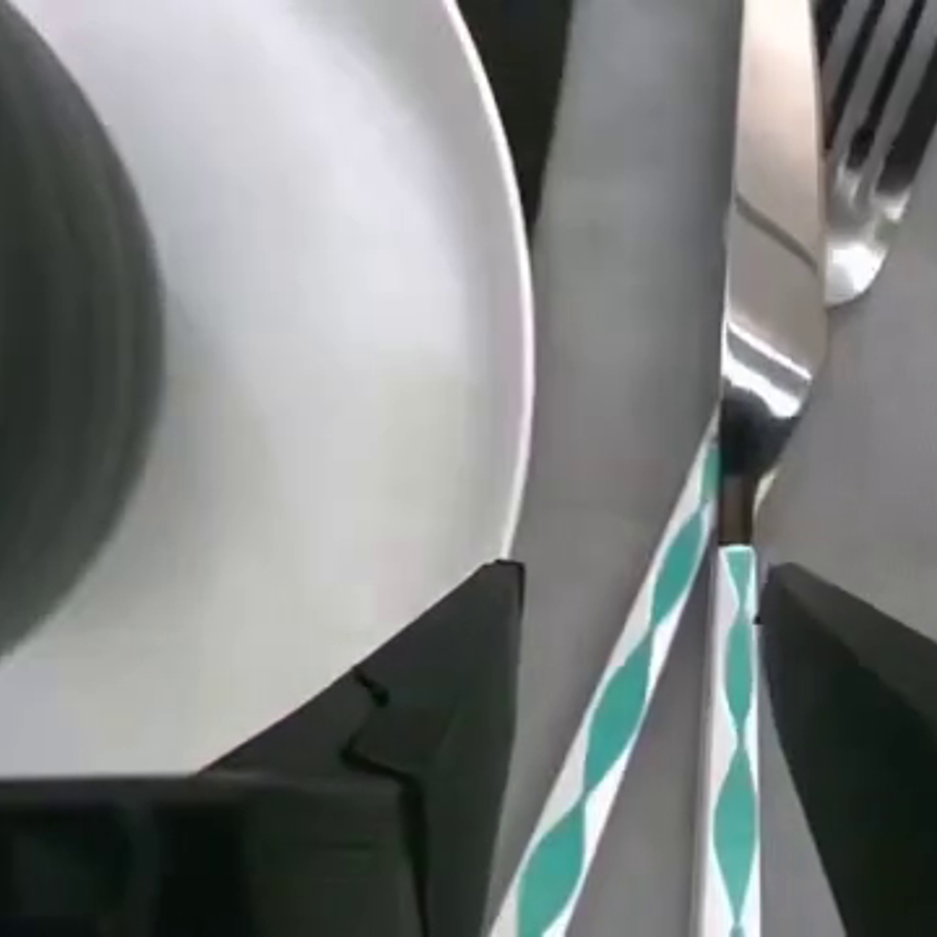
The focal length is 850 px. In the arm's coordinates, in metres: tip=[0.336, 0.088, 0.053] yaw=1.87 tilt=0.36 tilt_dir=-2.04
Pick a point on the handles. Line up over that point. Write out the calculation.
Handles: pixel (667, 625)
Where the gripper would land: (704, 536)
Error right in the image ≈ -0.006 m
Error up in the image ≈ -0.017 m
Image right, in the arm's axes = (cos(yaw), sin(yaw)) = (cos(1.87), sin(1.87)) = (-0.295, 0.956)
Image up, in the arm's axes = (-sin(yaw), cos(yaw)) = (-0.956, -0.295)
Move = error right · image right + error up · image up = -0.006 · (-0.295, 0.956) + (-0.017) · (-0.956, -0.295) = (0.018, -0.001) m
New position = tip + move = (0.336, 0.088) + (0.018, -0.001) = (0.354, 0.087) m
Distance to move = √(0.018² + (-0.001)²) = 0.018 m
Already lined up (within 0.02 m)? 0.018 < 0.02, so yes
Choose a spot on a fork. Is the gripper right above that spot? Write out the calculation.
Fork: pixel (886, 105)
Where the gripper would land: (704, 536)
Error right in the image ≈ 0.029 m
Error up in the image ≈ 0.076 m
Image right, in the arm's axes = (cos(yaw), sin(yaw)) = (cos(1.87), sin(1.87)) = (-0.295, 0.956)
Image up, in the arm's axes = (-sin(yaw), cos(yaw)) = (-0.956, -0.295)
Move = error right · image right + error up · image up = 0.029 · (-0.295, 0.956) + 0.076 · (-0.956, -0.295) = (-0.081, 0.005) m
New position = tip + move = (0.336, 0.088) + (-0.081, 0.005) = (0.255, 0.093) m
Distance to move = √((-0.081)² + 0.005²) = 0.081 m
Lined up (within 0.02 m)? 0.081 ≥ 0.02, so no
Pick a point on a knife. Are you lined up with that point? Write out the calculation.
Knife: pixel (771, 157)
Where the gripper would land: (704, 536)
Error right in the image ≈ 0.010 m
Error up in the image ≈ 0.067 m
Image right, in the arm's axes = (cos(yaw), sin(yaw)) = (cos(1.87), sin(1.87)) = (-0.295, 0.956)
Image up, in the arm's axes = (-sin(yaw), cos(yaw)) = (-0.956, -0.295)
Move = error right · image right + error up · image up = 0.010 · (-0.295, 0.956) + 0.067 · (-0.956, -0.295) = (-0.067, -0.010) m
New position = tip + move = (0.336, 0.088) + (-0.067, -0.010) = (0.269, 0.078) m
Distance to move = √((-0.067)² + (-0.010)²) = 0.068 m
Lined up (within 0.02 m)? 0.068 ≥ 0.02, so no
